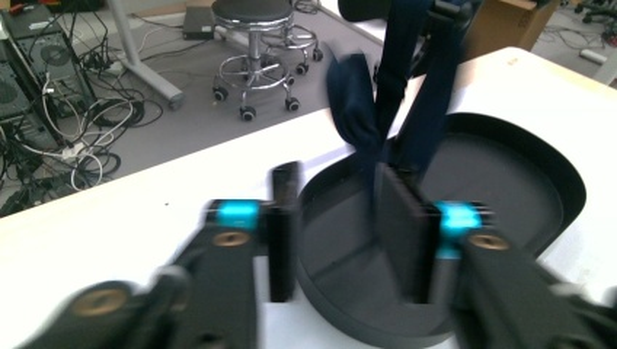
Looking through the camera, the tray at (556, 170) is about 32.1 cm away.
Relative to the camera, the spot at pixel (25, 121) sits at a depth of 107.3 cm.
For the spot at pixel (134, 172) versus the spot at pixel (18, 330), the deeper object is the spot at pixel (134, 172).
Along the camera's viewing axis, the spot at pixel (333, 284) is 23.3 cm out.
